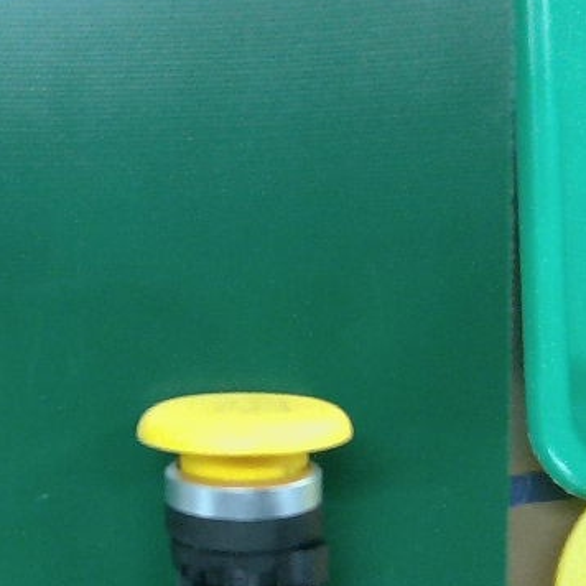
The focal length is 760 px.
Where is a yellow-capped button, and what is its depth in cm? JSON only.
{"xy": [242, 437], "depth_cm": 13.3}
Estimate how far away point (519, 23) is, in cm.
19.9
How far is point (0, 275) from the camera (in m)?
0.15
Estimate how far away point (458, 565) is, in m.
0.16
